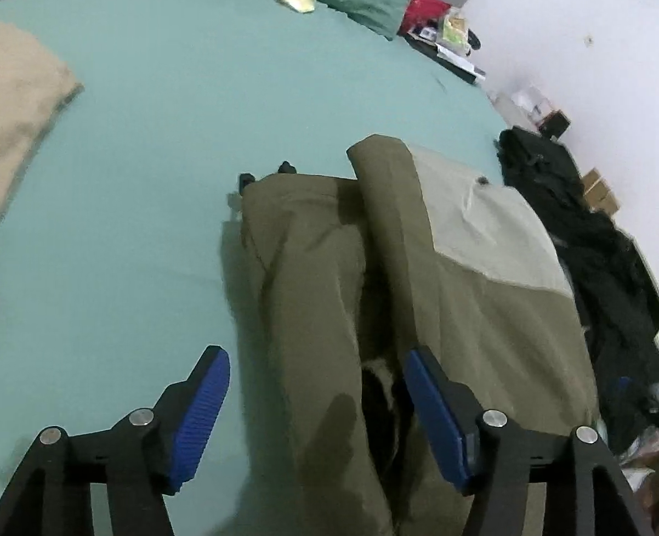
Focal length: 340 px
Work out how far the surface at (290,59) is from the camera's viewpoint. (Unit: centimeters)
44.4 centimeters.
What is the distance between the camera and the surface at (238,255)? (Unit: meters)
0.226 meters.
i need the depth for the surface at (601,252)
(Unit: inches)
20.1 inches.
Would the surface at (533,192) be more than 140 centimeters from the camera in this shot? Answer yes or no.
No.
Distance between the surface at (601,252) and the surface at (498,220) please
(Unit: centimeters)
49.0 centimeters.
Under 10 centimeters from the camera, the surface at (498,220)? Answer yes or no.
No.
